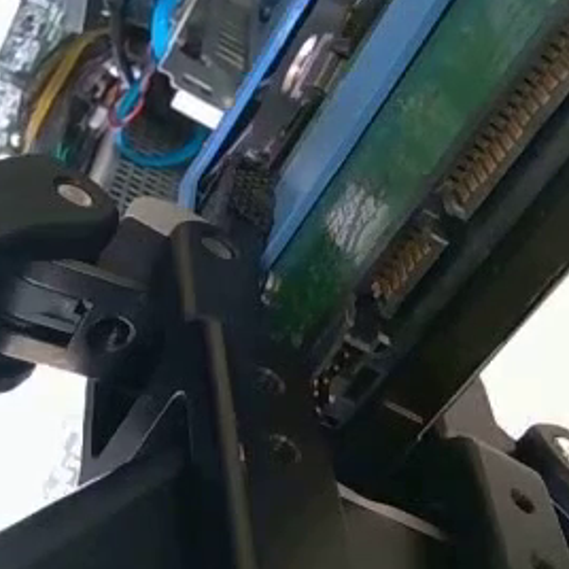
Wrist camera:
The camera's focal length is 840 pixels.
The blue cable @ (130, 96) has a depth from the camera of 33.9 cm.
